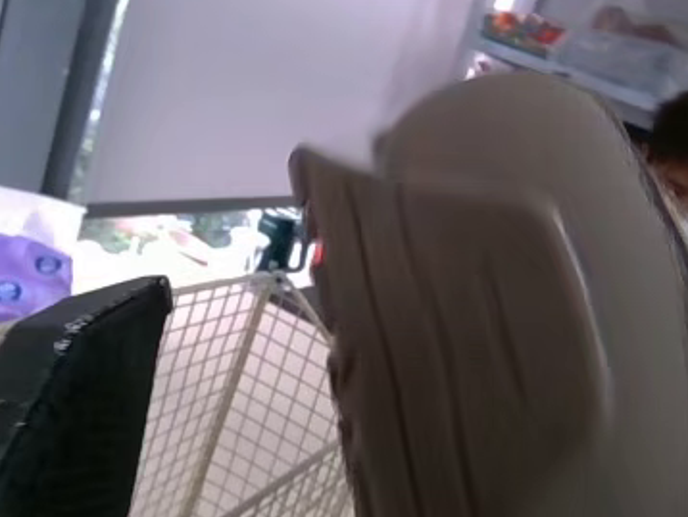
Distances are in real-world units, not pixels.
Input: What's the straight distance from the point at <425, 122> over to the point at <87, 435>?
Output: 5.4cm
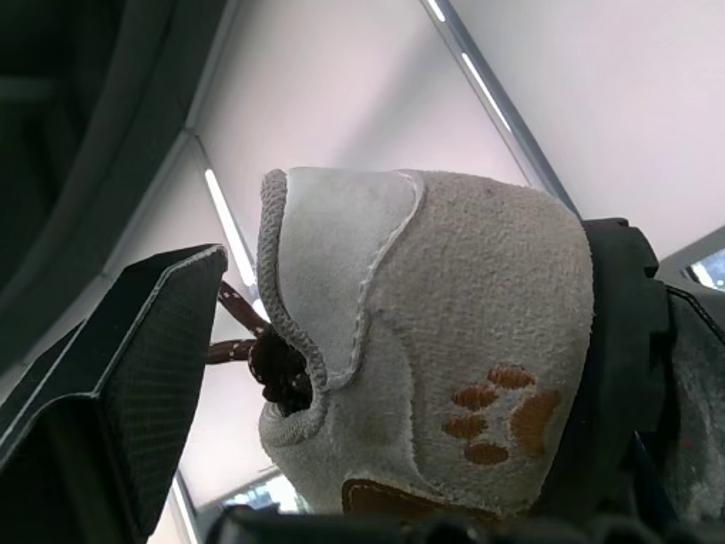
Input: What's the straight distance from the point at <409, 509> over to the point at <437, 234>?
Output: 4.4cm
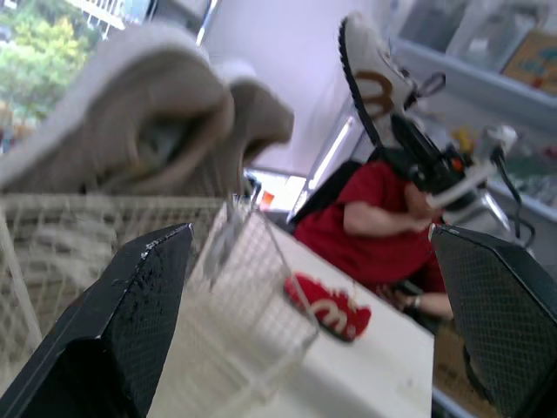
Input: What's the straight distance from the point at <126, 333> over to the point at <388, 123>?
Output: 34.0cm
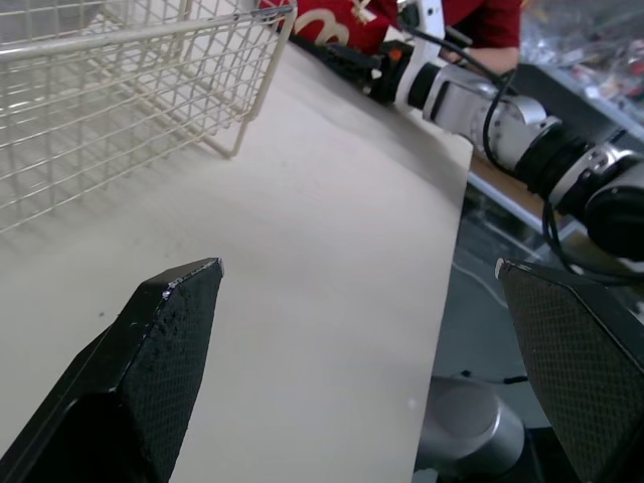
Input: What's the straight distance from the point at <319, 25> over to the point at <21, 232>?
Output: 34.4cm
